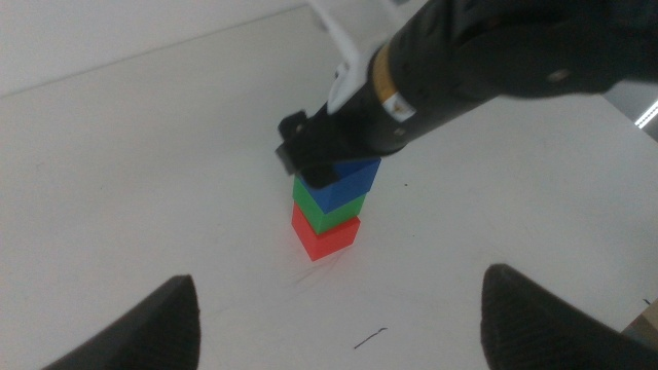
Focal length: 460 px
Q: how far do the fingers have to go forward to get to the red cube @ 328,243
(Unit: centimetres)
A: Roughly 32.5 centimetres.
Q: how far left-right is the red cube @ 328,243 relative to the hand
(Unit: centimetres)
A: Should be 0.4 centimetres to the left.
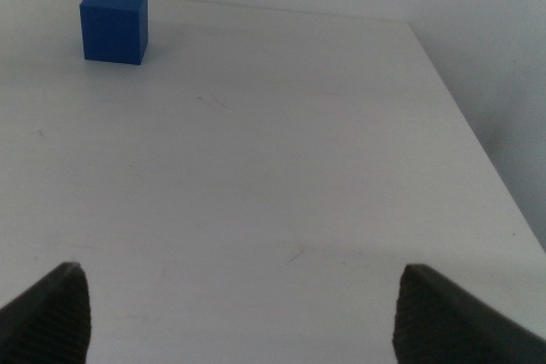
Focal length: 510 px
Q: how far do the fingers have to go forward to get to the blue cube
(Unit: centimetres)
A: Roughly 36.1 centimetres.
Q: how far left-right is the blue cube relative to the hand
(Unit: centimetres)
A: Should be 9.9 centimetres to the left.
